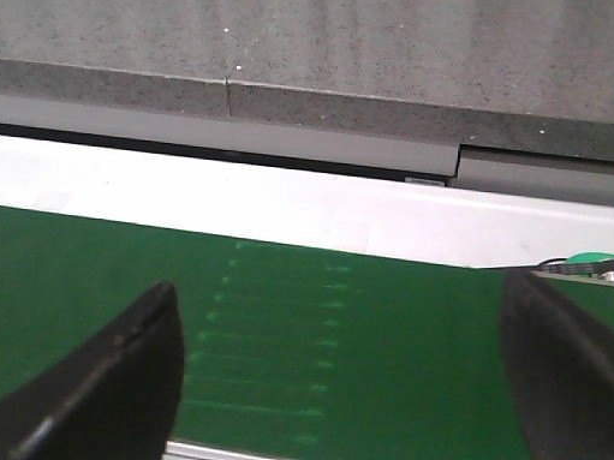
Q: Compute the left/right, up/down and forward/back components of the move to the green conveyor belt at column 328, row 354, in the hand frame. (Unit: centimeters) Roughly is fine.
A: Left 1 cm / down 15 cm / forward 18 cm
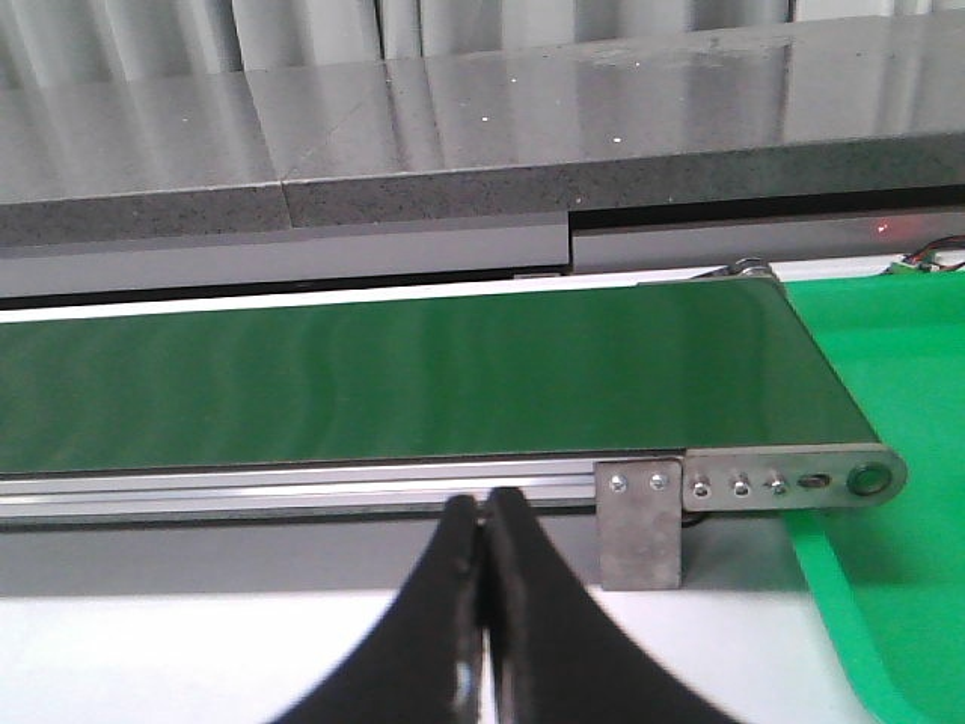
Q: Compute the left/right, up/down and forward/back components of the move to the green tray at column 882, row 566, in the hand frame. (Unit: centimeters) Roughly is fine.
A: Right 17 cm / down 13 cm / forward 17 cm
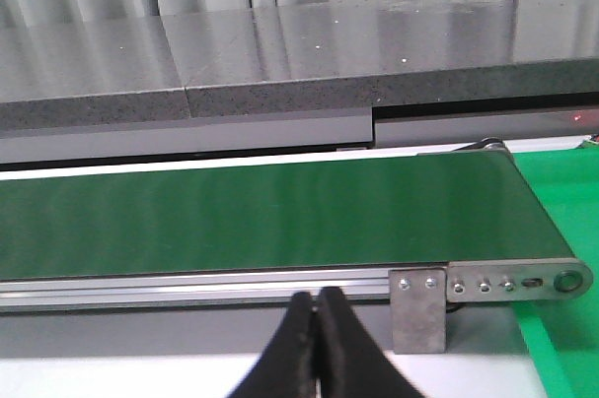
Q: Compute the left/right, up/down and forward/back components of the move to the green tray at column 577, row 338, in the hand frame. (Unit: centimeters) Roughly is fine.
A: Right 17 cm / down 13 cm / forward 17 cm
